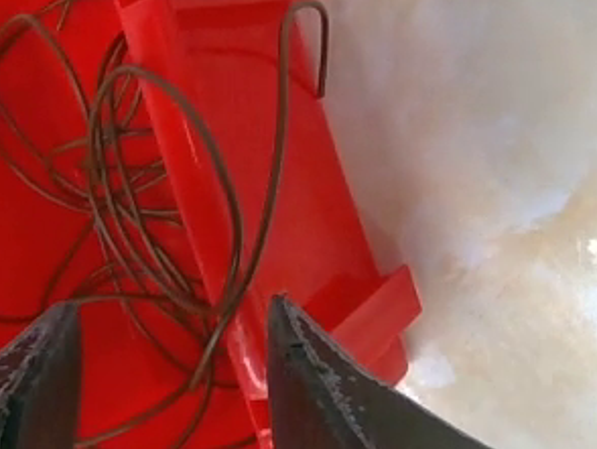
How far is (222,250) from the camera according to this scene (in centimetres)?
15.8

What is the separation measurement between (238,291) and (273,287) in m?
0.01

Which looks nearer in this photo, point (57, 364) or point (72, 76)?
point (57, 364)

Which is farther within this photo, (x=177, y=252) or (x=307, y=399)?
(x=177, y=252)

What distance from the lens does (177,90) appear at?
153 millimetres

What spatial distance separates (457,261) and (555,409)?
46 mm

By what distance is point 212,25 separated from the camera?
166 mm

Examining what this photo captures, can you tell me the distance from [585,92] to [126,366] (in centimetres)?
15.8

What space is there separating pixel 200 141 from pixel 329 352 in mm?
57

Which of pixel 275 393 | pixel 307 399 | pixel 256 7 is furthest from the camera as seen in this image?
pixel 256 7

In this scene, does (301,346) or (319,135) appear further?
(319,135)

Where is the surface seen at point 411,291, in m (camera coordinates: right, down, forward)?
(0.029, 0.018, 0.220)

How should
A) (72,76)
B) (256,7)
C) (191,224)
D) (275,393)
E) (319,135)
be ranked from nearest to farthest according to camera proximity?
(275,393), (191,224), (256,7), (319,135), (72,76)

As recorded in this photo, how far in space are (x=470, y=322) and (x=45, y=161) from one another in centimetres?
14.1

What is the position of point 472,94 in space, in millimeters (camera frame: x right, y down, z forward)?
(43, -33, 205)

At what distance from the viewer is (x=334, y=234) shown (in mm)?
206

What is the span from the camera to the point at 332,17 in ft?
0.71

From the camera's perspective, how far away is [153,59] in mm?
152

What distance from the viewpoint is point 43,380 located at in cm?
10.0

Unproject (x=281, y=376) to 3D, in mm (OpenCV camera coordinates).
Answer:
(-3, 24, 126)

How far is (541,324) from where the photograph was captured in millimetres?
215

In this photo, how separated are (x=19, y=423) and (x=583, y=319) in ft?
0.53

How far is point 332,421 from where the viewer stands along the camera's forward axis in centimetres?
9.0
